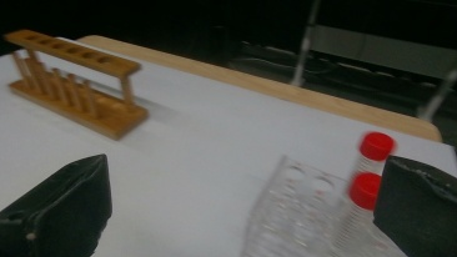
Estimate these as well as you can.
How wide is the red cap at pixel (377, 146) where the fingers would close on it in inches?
0.7
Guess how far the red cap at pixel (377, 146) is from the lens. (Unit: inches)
6.9
